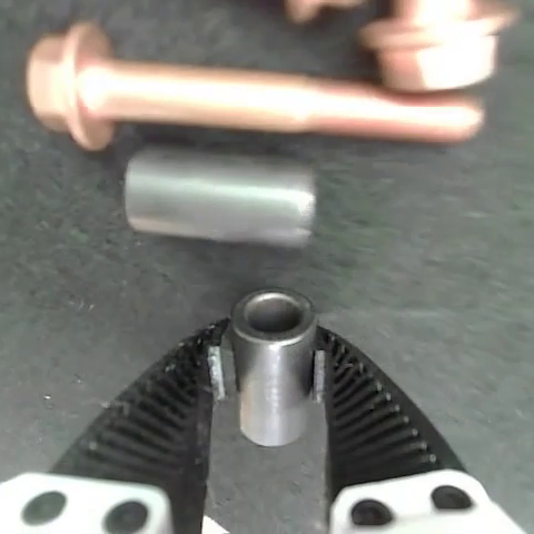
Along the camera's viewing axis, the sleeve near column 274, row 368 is 11.6 cm out.
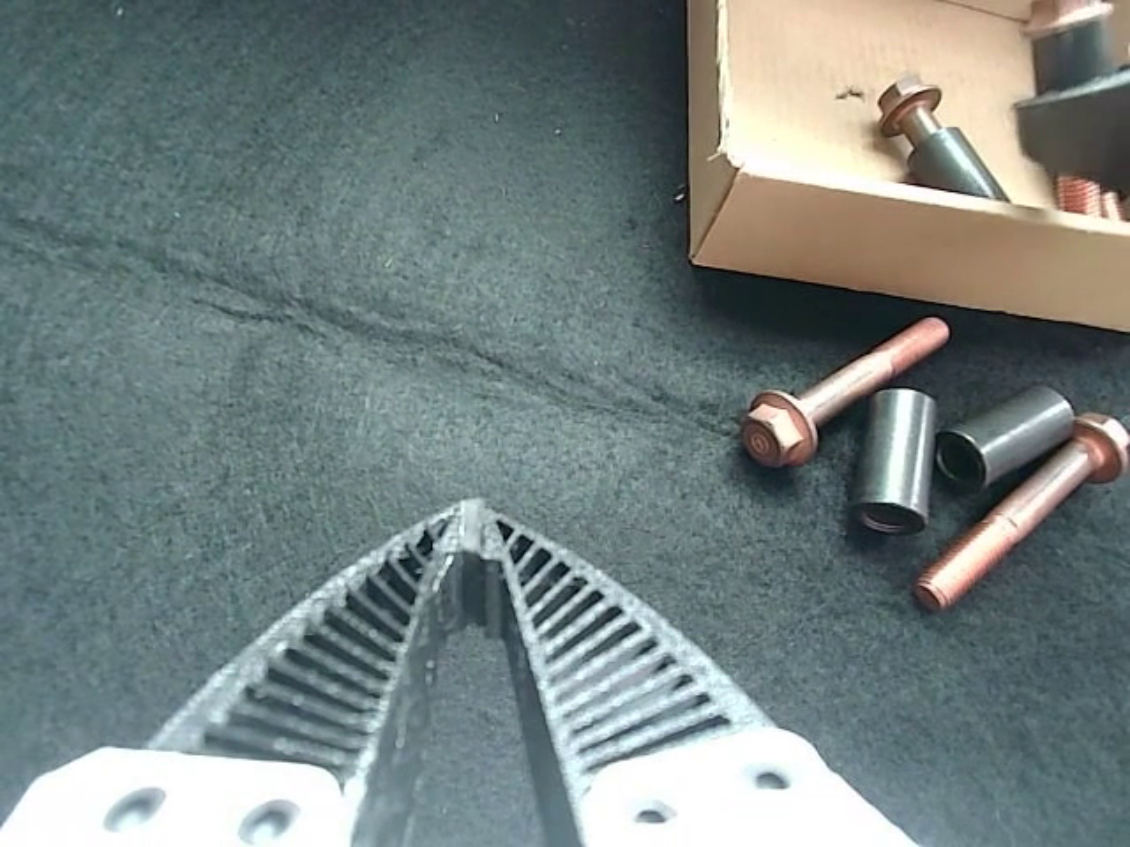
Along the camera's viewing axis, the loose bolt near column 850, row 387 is 21.9 cm out.
